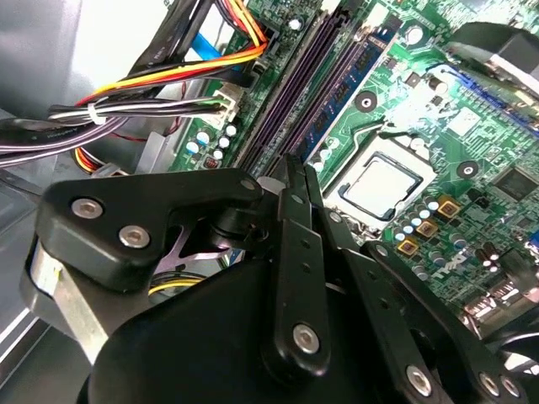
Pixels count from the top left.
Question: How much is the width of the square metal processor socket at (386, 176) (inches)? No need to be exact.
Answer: Approx. 2 in

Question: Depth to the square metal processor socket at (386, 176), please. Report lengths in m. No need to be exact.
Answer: Approx. 0.20 m

